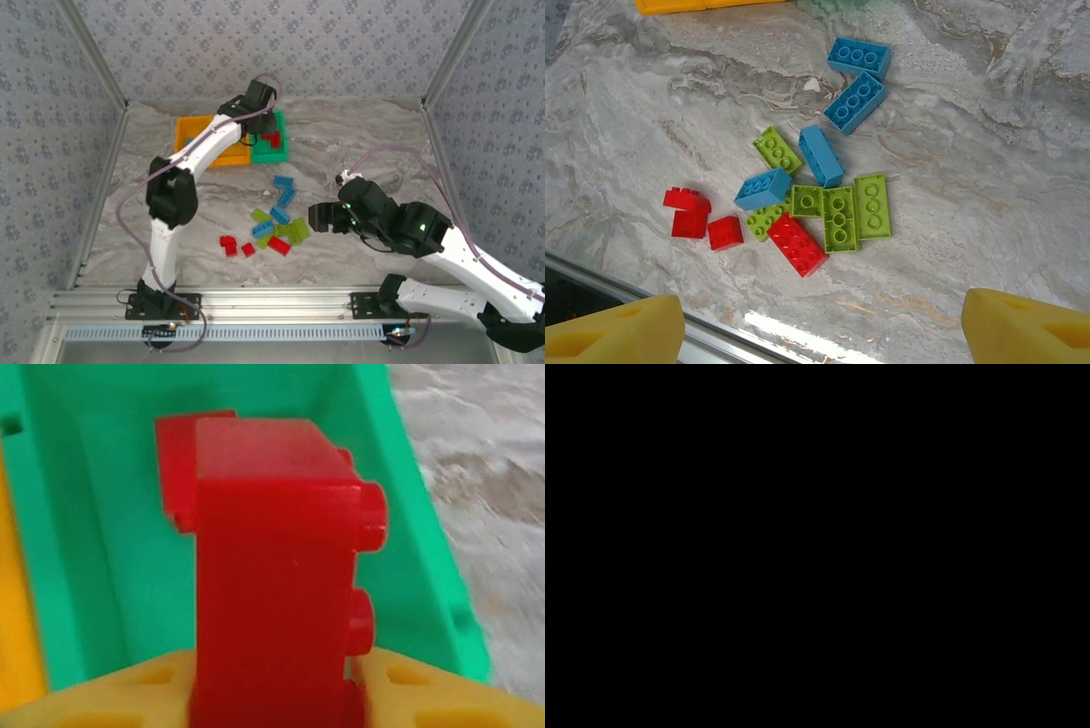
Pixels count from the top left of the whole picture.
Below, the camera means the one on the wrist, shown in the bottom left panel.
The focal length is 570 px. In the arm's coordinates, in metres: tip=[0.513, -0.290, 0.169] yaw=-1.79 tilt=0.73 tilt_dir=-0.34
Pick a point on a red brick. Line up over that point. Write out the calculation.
Red brick: at (278, 598)
Going straight down, the gripper lands at: (277, 682)
Gap right in the picture ≈ -0.004 m
Gap up in the picture ≈ 0.011 m
Picture right, in the arm's axes = (cos(yaw), sin(yaw)) = (cos(-1.79), sin(-1.79)) = (-0.217, -0.976)
Picture up, in the arm's axes = (-sin(yaw), cos(yaw)) = (0.976, -0.217)
Move = gap right × picture right + gap up × picture up = -0.004 × (-0.217, -0.976) + 0.011 × (0.976, -0.217) = (0.012, 0.002) m
Target = tip + move = (0.513, -0.290) + (0.012, 0.002) = (0.525, -0.288) m
Length of the move = √(0.012² + 0.002²) = 0.012 m
Lined up to begin with (within 0.02 m)? 0.012 < 0.02, so yes
